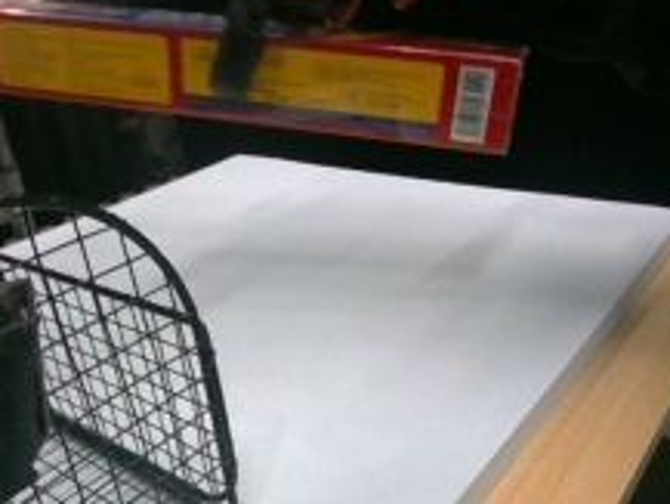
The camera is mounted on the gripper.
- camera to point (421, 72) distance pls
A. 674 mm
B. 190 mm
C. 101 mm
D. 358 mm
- D.
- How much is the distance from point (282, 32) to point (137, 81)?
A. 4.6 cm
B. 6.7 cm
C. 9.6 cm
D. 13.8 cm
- C.
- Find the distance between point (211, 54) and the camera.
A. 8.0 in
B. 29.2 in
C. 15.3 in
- C.
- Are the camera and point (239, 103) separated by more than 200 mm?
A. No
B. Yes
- B.
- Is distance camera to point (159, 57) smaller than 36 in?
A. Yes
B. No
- A.
